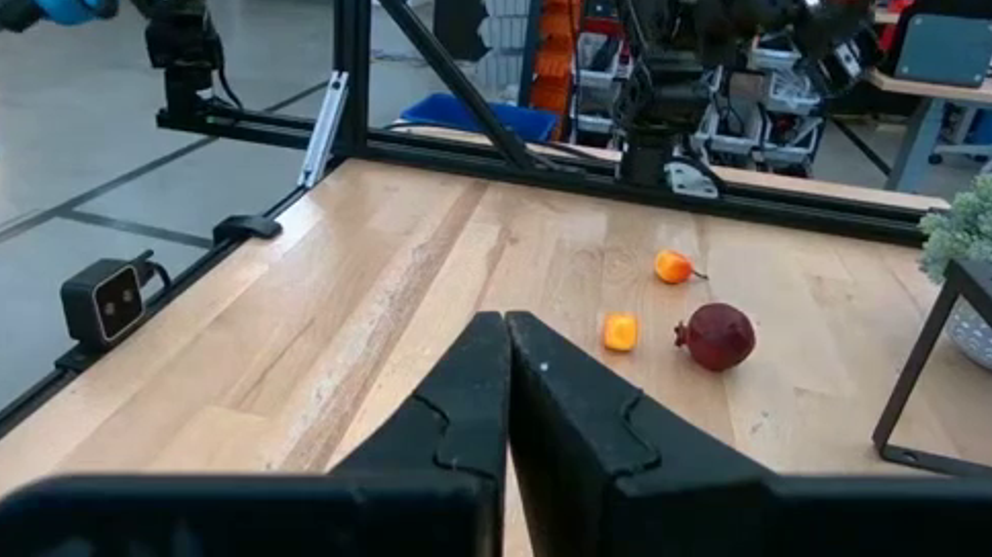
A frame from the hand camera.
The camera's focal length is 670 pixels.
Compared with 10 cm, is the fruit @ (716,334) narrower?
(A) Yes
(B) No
A

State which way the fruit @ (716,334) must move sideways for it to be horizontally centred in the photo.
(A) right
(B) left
B

